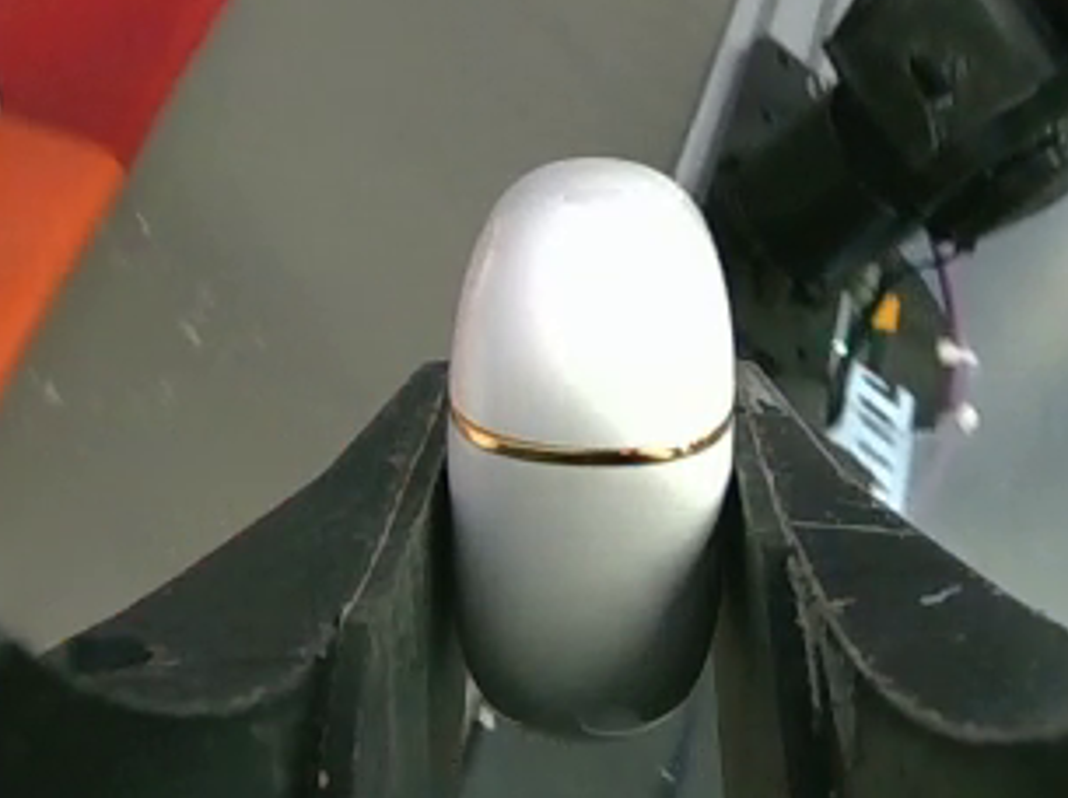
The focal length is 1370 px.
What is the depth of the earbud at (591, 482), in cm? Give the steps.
True span ≈ 4.6 cm
Endpoints: (591, 162), (591, 733)
Span in pixels = 733 - 162 = 571 px
Depth = focal length · true span / span in pixels = 1370 · 4.6 / 571 = 11.0 cm
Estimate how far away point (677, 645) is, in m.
0.11
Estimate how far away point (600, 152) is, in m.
0.50
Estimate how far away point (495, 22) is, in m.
0.50
